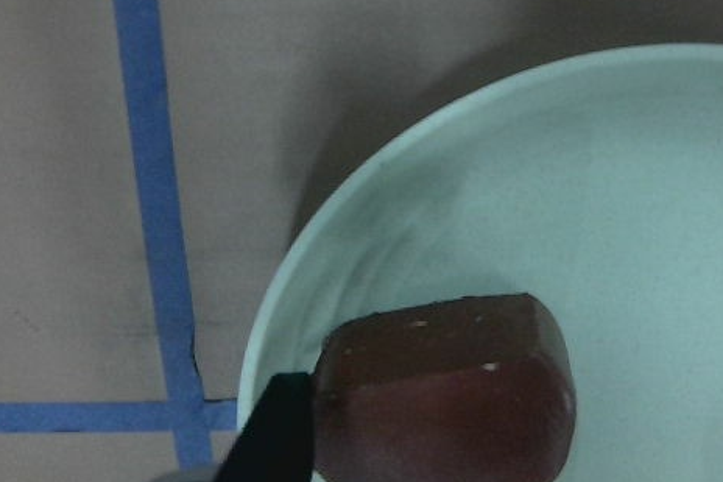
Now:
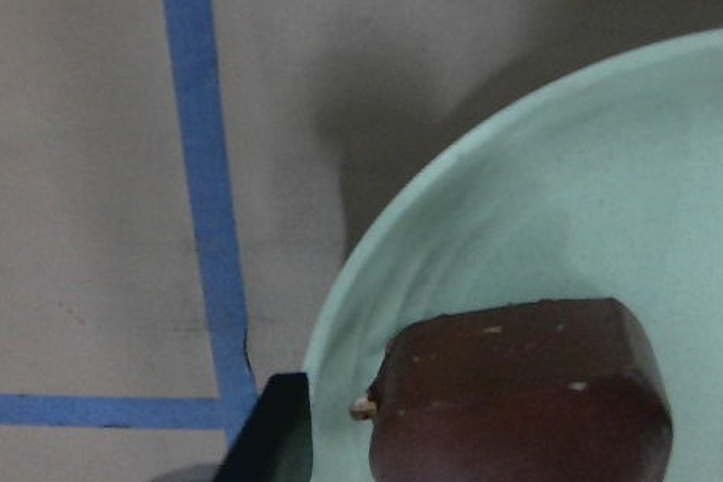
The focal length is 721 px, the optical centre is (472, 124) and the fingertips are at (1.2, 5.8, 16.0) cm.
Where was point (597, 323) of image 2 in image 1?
[511, 314]
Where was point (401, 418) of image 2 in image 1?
[332, 402]
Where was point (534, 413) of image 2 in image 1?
[451, 393]
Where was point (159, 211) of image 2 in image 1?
[112, 222]
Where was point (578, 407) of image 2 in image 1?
[491, 386]
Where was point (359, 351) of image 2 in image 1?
[297, 349]
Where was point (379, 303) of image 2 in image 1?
[315, 304]
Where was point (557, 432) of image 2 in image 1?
[472, 409]
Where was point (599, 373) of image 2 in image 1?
[509, 355]
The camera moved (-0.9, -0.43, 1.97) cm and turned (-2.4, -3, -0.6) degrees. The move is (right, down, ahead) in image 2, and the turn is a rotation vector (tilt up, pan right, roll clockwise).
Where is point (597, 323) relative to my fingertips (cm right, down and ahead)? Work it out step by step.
Match in image 1: (511, 314)
Lens distortion: small
Corrected for the turn = (511, 314) rotated by (2.4, 3, 0.6) degrees = (547, 283)
Disparity in x = 547 - 597 = -50 px
Pixels from centre = 547 - 472 = 75 px
Depth = (focal length * move right - pixels from centre * move ahead) / disparity = (721 * (-0.9) - 75 * 1.97) / (-50) = (-648.9 - 147.75) / (-50) = -796.65 / (-50) = 15.9 cm
Right of the camera = (x - centre x) * depth / focal length = (597 - 472) * 15.9 / 721 = 2.8 cm
Down from the camera = (y - centre y) * depth / focal length = (323 - 124) * 15.9 / 721 = 4.4 cm
Offset = (right, down, depth) - fingertips = (2.8, 4.4, 15.9) - (1.2, 5.8, 16.0) = (1.6, -1.4, -0.1) cm
If I closed now, would that point be between the fingertips? maybe
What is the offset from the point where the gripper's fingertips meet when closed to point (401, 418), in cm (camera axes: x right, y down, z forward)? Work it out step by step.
Match in image 1: (332, 402)
Lens distortion: small
Corrected for the turn = (332, 402) rotated by (2.4, 3, 0.6) degrees = (370, 364)
Disparity in y = 364 - 418 = -54 px
Pixels from centre = 364 - 124 = 240 px
Depth = (focal length * move down - pixels from centre * move ahead) / disparity = (721 * (-0.43) - 240 * 1.97) / (-54) = (-310.03 - 472.8) / (-54) = -782.83 / (-54) = 14.5 cm
Right of the camera = (x - centre x) * depth / focal length = (401 - 472) * 14.5 / 721 = -1.4 cm
Down from the camera = (y - centre y) * depth / focal length = (418 - 124) * 14.5 / 721 = 5.9 cm
Offset = (right, down, depth) - fingertips = (-1.4, 5.9, 14.5) - (1.2, 5.8, 16.0) = (-2.6, 0.1, -1.5) cm
If I closed now, would that point be between the fingertips? maybe
